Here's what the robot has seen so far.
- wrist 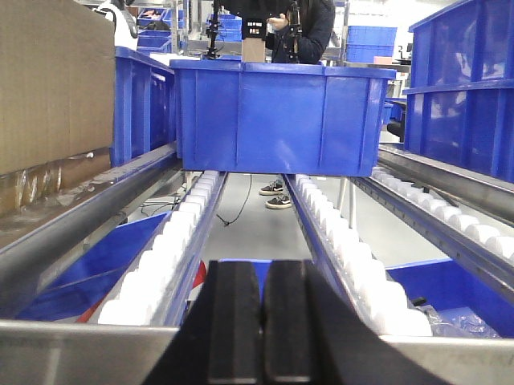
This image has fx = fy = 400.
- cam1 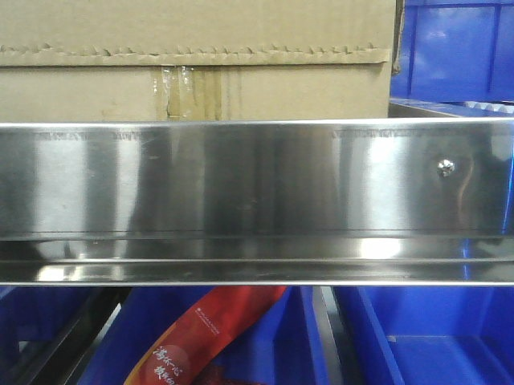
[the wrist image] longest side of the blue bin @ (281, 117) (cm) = 33.2
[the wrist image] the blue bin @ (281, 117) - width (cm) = 17.2
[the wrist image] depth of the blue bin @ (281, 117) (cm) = 62.8
